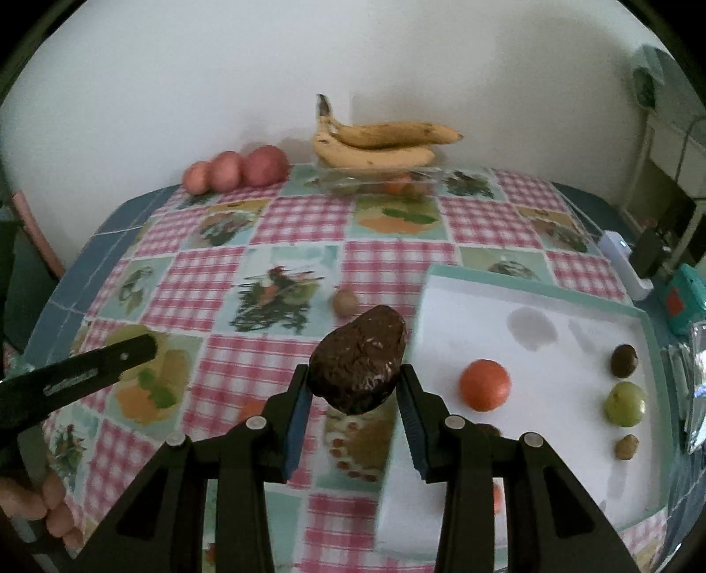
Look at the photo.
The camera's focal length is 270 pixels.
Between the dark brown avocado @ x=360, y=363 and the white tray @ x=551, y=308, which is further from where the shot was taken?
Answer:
The white tray
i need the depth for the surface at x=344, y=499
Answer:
Approx. 0.153m
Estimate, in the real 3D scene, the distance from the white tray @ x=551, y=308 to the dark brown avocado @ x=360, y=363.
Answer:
Approx. 0.238m
